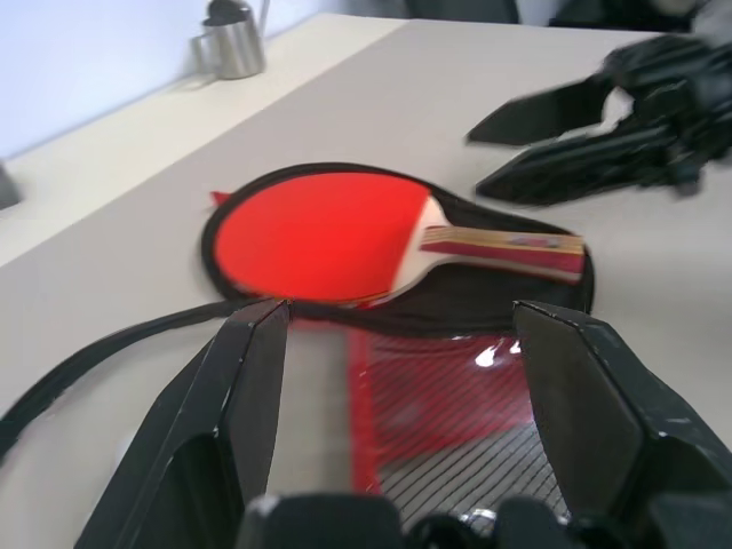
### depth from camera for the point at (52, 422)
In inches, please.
9.5

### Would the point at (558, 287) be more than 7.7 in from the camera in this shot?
Yes.

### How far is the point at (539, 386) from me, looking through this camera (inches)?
3.6

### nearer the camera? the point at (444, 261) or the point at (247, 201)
point at (444, 261)

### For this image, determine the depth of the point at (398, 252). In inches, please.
11.8

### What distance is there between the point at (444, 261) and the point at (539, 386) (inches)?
8.0

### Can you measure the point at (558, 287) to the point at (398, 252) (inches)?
4.0

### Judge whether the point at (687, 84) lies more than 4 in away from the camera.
Yes.

